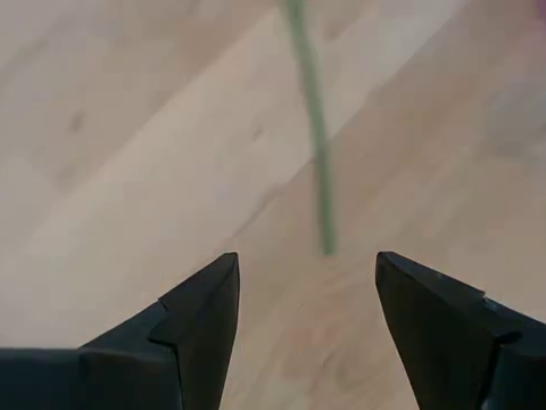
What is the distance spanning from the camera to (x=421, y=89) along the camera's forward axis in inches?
10.19

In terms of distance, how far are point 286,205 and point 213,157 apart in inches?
2.24

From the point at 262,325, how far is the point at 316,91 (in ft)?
0.52

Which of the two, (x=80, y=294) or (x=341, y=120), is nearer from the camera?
(x=80, y=294)

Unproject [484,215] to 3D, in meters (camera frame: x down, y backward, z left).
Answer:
(0.007, -0.248, -0.143)

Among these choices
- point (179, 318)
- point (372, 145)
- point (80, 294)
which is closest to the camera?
point (179, 318)

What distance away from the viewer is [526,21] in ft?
0.89

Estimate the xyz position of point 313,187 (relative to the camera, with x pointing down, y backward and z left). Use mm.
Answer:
(-12, -243, -27)

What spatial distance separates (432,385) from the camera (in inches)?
2.99

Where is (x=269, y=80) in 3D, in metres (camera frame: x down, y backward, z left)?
(-0.085, -0.252, 0.003)

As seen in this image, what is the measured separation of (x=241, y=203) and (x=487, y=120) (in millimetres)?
182

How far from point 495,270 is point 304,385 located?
5.77 inches

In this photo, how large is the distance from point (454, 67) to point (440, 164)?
7.3 centimetres

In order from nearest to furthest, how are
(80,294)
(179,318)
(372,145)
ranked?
(179,318) → (80,294) → (372,145)

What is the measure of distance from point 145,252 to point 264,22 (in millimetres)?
177

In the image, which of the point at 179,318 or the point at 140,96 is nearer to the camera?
the point at 179,318

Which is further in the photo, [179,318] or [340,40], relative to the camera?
[340,40]

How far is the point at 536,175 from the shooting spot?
0.837 feet

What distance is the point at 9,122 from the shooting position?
236 mm

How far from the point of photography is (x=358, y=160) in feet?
0.81

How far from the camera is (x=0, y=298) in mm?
220

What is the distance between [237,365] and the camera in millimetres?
224

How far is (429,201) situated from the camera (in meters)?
0.25
